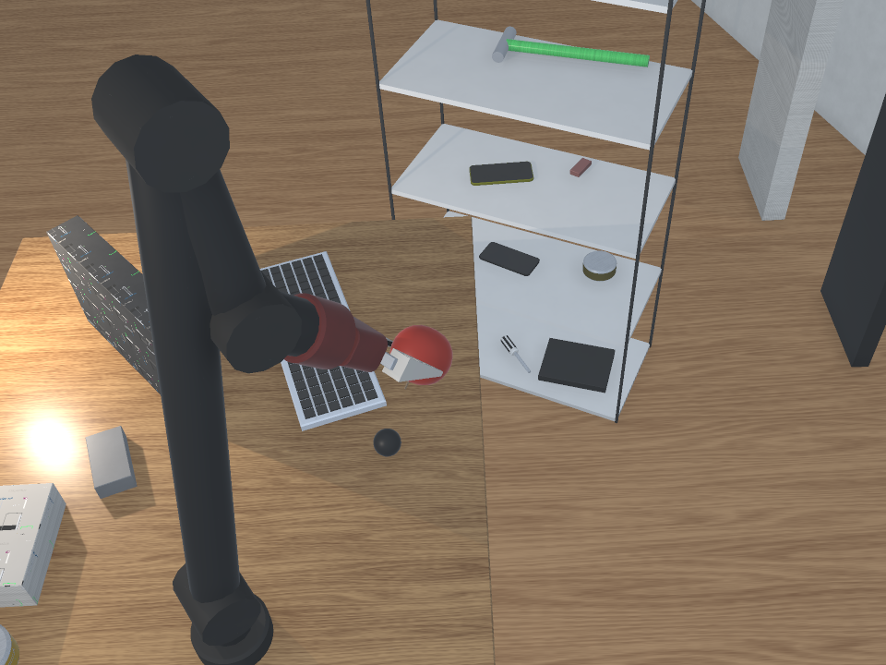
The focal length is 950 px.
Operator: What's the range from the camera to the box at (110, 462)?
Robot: 1.34 m or so.
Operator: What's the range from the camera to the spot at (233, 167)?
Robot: 3.34 m or so.
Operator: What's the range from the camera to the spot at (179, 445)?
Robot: 0.90 m or so.
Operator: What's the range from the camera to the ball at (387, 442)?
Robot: 1.33 m or so.
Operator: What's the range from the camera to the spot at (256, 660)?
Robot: 1.15 m or so.
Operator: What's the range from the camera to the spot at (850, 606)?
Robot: 2.11 m or so.
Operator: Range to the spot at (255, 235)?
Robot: It's about 1.70 m away.
